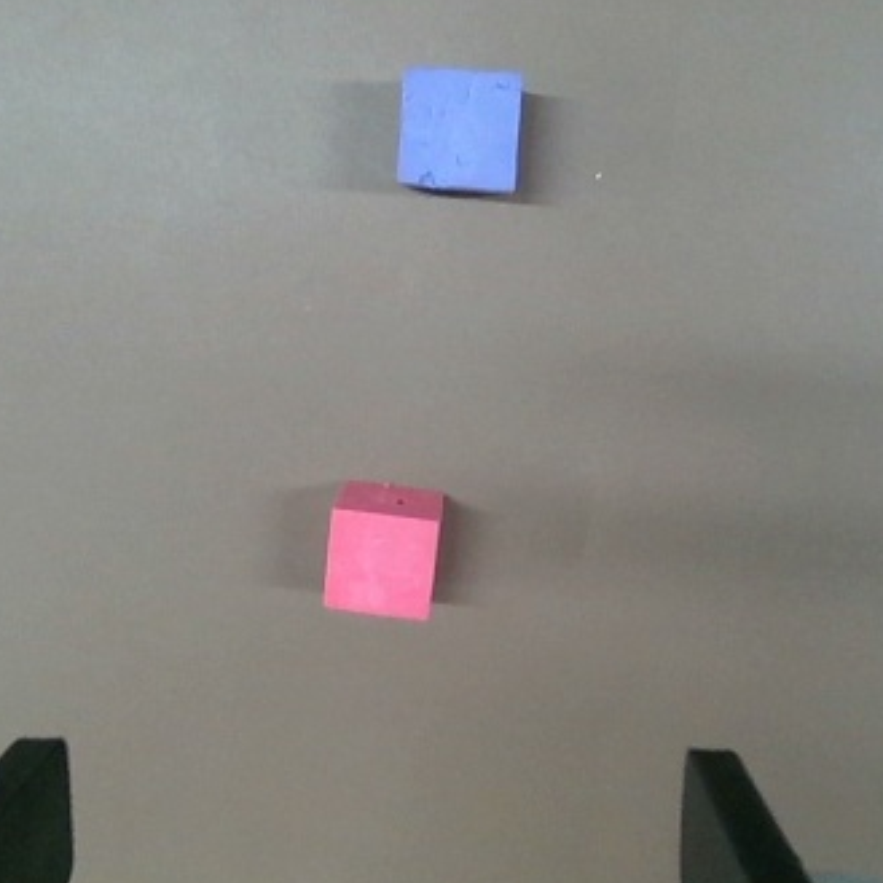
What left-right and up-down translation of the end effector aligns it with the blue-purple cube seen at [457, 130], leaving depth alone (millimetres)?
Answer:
17 right / 175 up
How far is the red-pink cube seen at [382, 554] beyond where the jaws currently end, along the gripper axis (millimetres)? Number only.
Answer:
411
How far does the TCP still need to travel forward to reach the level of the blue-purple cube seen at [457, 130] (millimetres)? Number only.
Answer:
386
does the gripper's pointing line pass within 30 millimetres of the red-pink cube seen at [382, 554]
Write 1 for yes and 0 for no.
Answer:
0
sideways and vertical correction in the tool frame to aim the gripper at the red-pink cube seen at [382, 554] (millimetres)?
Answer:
24 left / 52 down
